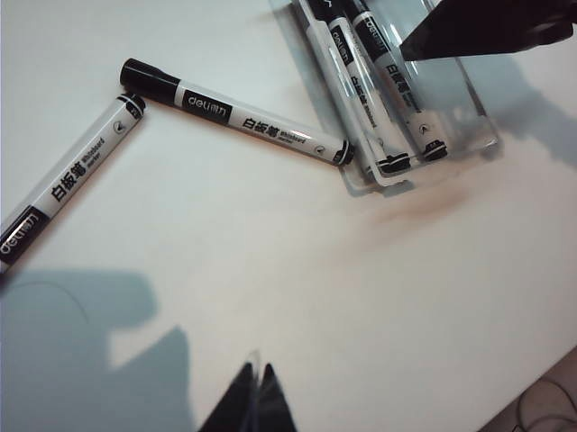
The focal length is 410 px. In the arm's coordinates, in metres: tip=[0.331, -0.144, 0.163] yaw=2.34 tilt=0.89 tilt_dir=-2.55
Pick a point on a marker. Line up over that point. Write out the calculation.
Marker: at (123, 114)
Spot straight below the gripper: (221, 375)
Error right in the picture ≈ -0.066 m
Error up in the picture ≈ 0.130 m
Picture right, in the arm's axes = (cos(yaw), sin(yaw)) = (cos(2.34), sin(2.34)) = (-0.696, 0.718)
Picture up, in the arm's axes = (-sin(yaw), cos(yaw)) = (-0.718, -0.696)
Move = error right · picture right + error up · picture up = -0.066 · (-0.696, 0.718) + 0.130 · (-0.718, -0.696) = (-0.047, -0.138) m
New position = tip + move = (0.331, -0.144) + (-0.047, -0.138) = (0.284, -0.282) m
Length of the move = √((-0.047)² + (-0.138)²) = 0.146 m
Lined up before moving (within 0.02 m)? 0.146 ≥ 0.02, so no
